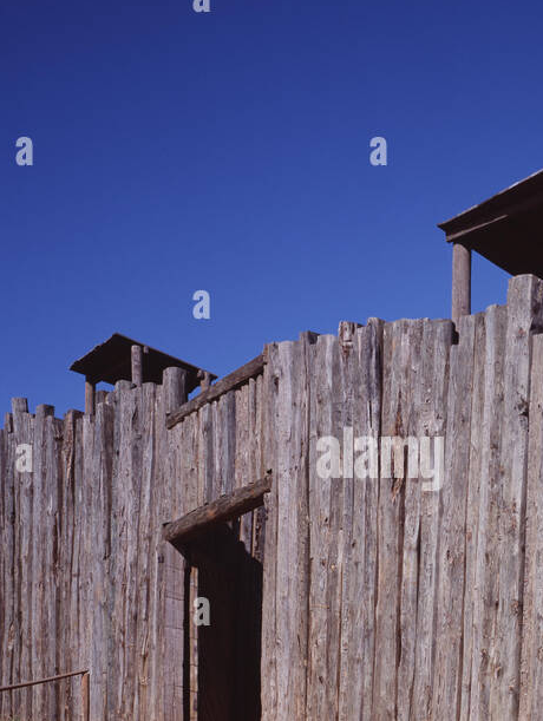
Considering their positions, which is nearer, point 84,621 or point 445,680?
point 445,680

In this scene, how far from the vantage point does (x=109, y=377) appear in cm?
1573

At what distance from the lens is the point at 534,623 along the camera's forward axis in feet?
22.8

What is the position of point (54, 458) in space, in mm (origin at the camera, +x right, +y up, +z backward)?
(-2476, -1150, -11997)

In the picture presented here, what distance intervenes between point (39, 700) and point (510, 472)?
7.02m

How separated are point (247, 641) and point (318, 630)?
2635 mm

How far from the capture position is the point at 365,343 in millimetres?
8811

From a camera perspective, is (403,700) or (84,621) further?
(84,621)

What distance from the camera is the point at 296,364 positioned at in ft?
31.0

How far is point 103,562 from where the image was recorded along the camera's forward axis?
10973 mm

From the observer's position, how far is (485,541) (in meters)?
7.43

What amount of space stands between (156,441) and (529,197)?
448 cm

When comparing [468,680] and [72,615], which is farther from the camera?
[72,615]

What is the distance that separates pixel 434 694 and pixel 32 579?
614 cm

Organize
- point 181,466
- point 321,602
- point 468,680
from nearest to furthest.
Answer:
point 468,680 → point 321,602 → point 181,466

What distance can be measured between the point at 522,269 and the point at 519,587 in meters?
4.01

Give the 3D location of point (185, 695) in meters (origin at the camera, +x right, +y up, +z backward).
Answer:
(-0.86, -3.32, -9.89)

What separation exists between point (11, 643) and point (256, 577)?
3.45 meters

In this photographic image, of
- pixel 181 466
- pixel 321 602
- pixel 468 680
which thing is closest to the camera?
pixel 468 680

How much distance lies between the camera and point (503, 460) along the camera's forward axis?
7.46 metres

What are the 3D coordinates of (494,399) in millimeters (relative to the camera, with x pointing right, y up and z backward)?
(1689, -290, -7650)

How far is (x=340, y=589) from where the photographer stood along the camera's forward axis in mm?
8548

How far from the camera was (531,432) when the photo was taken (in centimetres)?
733
